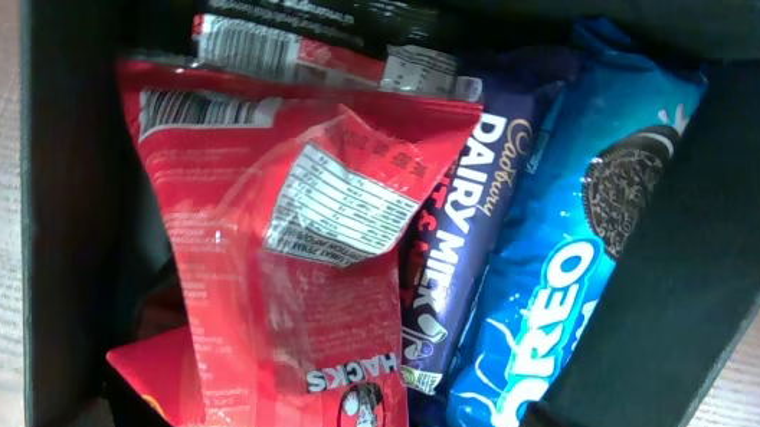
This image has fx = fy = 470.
[request] Pushing the blue packet at (x=629, y=102) away from the red snack packet at (x=297, y=170): left or right, camera view?
[reply] right
[request] If the arm picks up objects in order from the right of the image to the left, which does it grab first, the red snack packet at (x=297, y=170) or the blue packet at (x=629, y=102)?
[reply] the blue packet
